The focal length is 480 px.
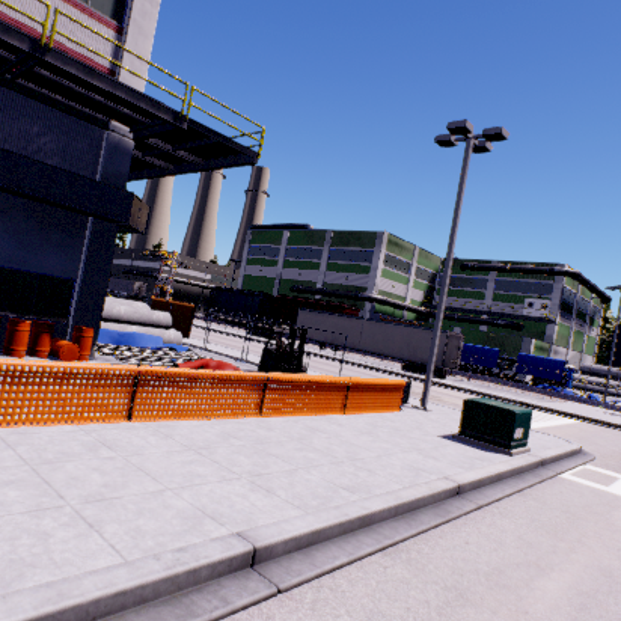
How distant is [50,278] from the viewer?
48.8 ft

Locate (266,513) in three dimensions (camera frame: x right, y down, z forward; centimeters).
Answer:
(-55, 244, 578)

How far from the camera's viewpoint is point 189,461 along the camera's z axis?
7039 mm

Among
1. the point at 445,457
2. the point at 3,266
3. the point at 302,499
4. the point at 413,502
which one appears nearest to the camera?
the point at 302,499

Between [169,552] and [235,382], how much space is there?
6.03 meters

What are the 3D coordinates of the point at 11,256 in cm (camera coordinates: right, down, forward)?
(-898, -160, 1383)

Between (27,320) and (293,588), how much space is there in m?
12.5

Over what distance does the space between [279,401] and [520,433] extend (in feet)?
20.6

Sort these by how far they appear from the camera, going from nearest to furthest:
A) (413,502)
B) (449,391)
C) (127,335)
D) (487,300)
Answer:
(413,502), (127,335), (449,391), (487,300)

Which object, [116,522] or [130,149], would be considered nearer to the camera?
[116,522]

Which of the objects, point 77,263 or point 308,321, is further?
point 308,321

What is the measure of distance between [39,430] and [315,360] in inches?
1083

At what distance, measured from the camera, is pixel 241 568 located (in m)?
4.75

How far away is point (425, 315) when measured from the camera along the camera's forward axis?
6792 cm

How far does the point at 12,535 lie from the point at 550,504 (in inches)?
364

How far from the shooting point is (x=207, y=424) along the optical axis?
31.0ft

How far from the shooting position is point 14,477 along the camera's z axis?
5.32 metres

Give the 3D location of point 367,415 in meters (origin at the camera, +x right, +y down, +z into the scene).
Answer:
(1.59, 3.03, 14.10)

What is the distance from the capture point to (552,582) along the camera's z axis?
6.16 meters

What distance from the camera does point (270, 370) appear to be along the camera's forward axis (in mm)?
19469

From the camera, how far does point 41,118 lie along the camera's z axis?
14.0 m

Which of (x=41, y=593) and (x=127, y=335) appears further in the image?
(x=127, y=335)

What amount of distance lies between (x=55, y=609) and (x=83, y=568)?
0.56m
